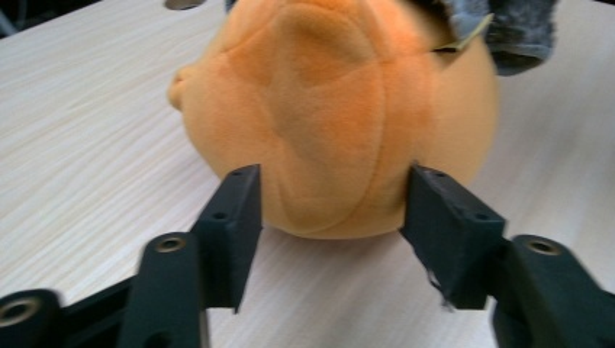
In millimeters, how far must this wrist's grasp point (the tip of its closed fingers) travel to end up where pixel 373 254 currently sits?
66

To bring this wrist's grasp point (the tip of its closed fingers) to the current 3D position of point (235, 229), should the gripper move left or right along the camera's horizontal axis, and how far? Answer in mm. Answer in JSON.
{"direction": "left", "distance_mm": 26}

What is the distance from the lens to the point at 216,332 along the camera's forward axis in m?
0.14

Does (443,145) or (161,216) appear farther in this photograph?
(161,216)

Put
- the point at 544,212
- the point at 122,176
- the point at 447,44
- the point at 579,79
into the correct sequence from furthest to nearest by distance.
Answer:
the point at 579,79
the point at 122,176
the point at 544,212
the point at 447,44

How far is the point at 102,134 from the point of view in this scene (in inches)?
8.97

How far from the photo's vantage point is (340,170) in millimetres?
113

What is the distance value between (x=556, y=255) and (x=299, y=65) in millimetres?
88

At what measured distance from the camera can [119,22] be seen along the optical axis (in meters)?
0.33

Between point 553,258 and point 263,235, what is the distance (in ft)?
0.44

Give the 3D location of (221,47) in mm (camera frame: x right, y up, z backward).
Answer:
(-27, 40, -100)

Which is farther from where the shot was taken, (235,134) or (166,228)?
(166,228)

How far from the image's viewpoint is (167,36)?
0.31 metres

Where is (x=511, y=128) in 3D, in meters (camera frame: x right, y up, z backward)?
(0.139, 0.031, -0.214)

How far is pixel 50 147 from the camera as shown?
0.22 metres

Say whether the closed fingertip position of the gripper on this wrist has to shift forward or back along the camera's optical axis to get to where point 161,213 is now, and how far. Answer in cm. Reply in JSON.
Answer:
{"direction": "forward", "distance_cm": 7.0}

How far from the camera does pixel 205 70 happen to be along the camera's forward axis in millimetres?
106

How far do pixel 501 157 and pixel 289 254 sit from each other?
0.15m

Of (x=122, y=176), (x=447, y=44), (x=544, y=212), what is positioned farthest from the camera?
(x=122, y=176)

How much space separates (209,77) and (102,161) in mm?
153

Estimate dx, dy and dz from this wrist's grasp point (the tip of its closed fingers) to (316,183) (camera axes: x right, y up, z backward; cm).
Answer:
(-0.6, 0.4, -0.3)

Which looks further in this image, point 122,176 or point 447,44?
point 122,176

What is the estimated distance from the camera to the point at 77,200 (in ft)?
0.63

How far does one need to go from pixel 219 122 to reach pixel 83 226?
13.3 cm

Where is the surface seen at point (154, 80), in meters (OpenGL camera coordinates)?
(-0.130, 0.080, -0.266)

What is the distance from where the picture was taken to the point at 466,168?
0.11 metres

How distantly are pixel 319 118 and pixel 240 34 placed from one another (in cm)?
3.7
